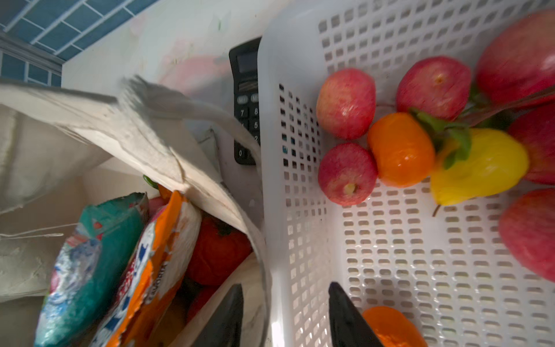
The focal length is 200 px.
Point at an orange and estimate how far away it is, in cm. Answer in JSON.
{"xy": [399, 142], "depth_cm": 15.5}
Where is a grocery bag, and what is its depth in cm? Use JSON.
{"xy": [133, 124], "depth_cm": 9.4}
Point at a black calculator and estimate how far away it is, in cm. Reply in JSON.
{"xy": [243, 54], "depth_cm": 25.5}
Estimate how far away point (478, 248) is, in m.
0.18
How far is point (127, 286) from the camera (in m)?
0.13
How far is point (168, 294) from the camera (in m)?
0.14
